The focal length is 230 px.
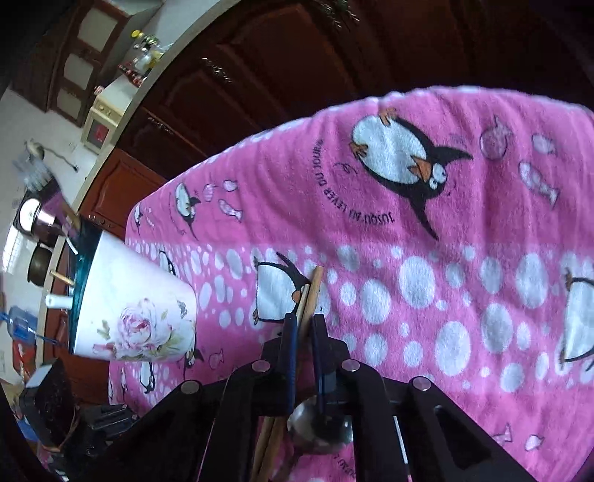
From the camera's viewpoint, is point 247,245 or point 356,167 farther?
point 247,245

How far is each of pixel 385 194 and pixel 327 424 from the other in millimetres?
118

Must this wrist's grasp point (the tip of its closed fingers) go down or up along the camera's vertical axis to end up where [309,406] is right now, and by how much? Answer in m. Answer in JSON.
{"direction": "down", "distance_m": 0.043}

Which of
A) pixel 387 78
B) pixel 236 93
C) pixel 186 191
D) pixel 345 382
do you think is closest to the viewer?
pixel 345 382

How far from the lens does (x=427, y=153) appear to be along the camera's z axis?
0.08 m

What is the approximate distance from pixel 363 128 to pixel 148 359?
0.782 feet

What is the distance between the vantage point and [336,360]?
0.09 m

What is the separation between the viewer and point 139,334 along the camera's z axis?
14.4cm

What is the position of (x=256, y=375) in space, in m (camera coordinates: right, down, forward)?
(-0.016, 0.042, 0.077)

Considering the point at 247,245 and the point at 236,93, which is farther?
the point at 236,93

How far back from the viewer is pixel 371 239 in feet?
0.36

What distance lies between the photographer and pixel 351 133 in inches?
3.76

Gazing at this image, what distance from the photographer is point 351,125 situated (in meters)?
0.10

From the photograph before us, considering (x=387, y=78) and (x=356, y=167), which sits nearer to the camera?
(x=356, y=167)

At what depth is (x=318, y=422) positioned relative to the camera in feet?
0.33

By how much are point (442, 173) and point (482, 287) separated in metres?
0.05

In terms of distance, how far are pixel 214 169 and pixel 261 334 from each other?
12.9 centimetres

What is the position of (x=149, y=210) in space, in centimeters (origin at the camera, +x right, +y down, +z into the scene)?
(-20.9, -7.4, 26.5)

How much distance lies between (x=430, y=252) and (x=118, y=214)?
1.28 m

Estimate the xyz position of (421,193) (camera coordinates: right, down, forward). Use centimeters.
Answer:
(5.4, -3.1, 8.7)

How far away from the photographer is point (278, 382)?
0.08 m

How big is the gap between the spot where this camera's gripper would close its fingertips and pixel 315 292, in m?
0.02

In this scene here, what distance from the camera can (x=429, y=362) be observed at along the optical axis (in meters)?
0.09

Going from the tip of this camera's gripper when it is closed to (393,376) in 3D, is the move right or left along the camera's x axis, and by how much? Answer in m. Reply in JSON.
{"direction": "right", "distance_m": 0.044}

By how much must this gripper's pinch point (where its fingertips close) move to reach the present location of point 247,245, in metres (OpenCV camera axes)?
(-0.040, -0.050, 0.037)

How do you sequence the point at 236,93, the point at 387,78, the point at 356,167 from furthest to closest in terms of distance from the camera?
1. the point at 236,93
2. the point at 387,78
3. the point at 356,167

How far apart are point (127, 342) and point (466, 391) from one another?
8.74 inches
